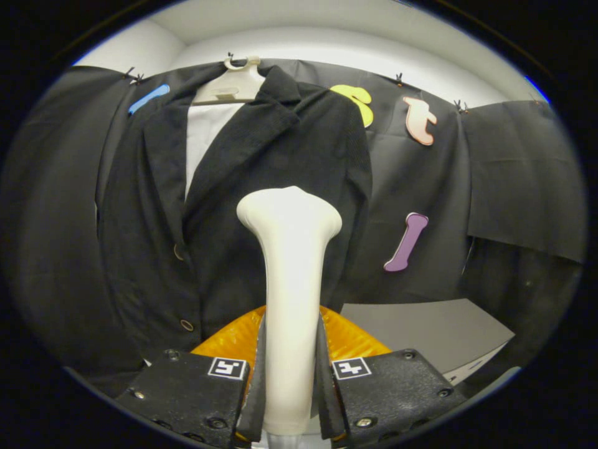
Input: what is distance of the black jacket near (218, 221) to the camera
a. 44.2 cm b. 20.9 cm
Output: b
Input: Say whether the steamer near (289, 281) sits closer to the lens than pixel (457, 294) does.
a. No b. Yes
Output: b
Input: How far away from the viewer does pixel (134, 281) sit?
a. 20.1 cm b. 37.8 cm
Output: a
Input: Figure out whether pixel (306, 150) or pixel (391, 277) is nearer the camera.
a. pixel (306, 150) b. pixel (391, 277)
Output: a
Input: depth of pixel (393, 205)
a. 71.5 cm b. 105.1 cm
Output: a
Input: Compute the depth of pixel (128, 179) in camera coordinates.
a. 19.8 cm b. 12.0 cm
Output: a
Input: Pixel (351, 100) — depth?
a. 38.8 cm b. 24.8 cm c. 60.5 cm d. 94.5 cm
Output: b
